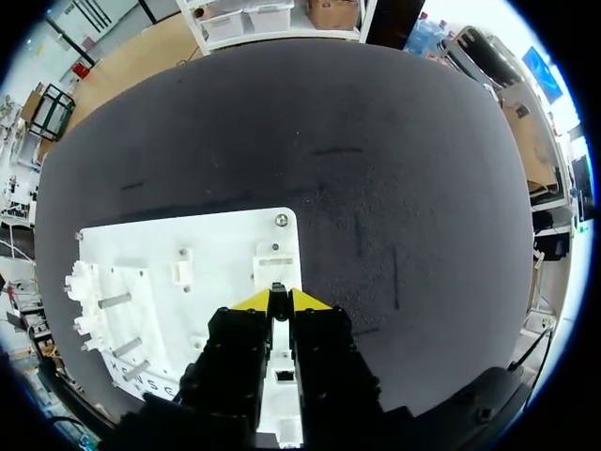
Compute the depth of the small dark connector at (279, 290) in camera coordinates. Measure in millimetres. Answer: 107
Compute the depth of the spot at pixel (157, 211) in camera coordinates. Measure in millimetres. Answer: 161
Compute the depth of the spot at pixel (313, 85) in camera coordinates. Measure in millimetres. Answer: 170
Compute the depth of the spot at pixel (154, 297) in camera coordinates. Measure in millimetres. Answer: 144
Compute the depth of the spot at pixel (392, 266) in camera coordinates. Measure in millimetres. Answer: 151
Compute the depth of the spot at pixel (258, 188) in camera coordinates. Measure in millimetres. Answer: 160
